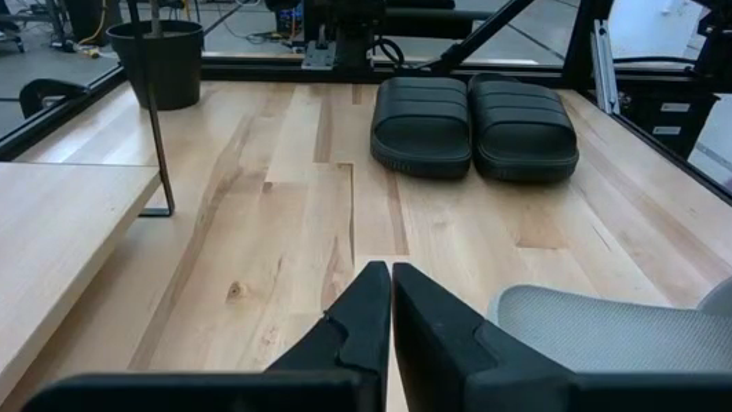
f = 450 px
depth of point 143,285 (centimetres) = 29.3
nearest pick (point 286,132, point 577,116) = point 286,132
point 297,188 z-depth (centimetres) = 40.5
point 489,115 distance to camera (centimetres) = 46.0
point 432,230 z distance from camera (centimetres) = 36.4
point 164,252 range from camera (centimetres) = 32.1
